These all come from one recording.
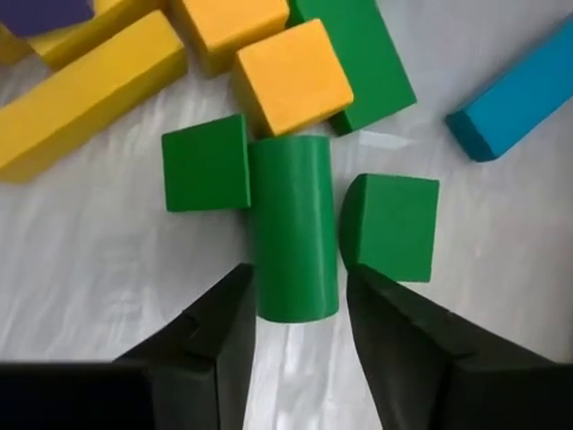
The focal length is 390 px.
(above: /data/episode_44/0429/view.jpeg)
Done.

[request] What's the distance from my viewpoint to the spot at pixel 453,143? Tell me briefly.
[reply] Estimated at 16.8cm.
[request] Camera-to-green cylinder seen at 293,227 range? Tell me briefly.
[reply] Somewhere near 12.5cm.
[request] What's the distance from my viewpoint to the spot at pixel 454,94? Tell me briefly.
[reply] Close to 16.8cm.
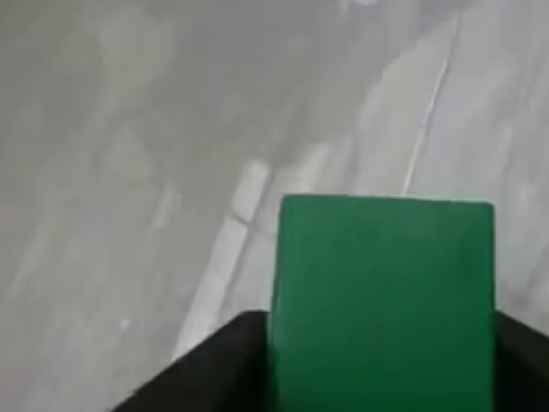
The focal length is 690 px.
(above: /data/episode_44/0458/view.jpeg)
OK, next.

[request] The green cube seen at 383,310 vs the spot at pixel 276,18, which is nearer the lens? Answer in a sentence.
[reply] It's the green cube seen at 383,310.
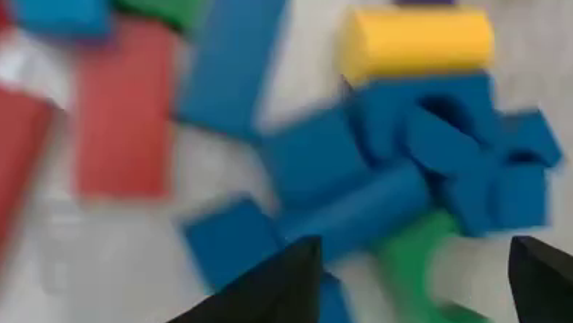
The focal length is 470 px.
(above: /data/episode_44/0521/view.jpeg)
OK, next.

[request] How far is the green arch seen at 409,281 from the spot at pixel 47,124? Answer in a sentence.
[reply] I get 14.1cm.
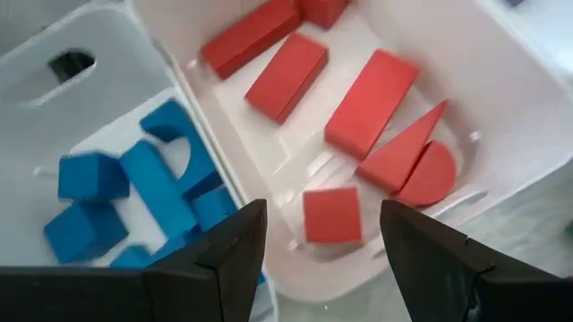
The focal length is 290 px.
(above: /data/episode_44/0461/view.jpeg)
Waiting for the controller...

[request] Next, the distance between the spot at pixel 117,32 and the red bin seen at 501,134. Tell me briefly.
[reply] approx 21.4cm
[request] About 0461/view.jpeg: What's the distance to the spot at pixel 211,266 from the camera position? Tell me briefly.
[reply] Looks like 6.1cm.
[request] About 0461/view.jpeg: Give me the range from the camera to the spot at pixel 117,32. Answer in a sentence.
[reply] That's 16.7cm.
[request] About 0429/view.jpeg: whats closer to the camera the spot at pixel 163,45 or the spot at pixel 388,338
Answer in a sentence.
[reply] The closer one is the spot at pixel 388,338.
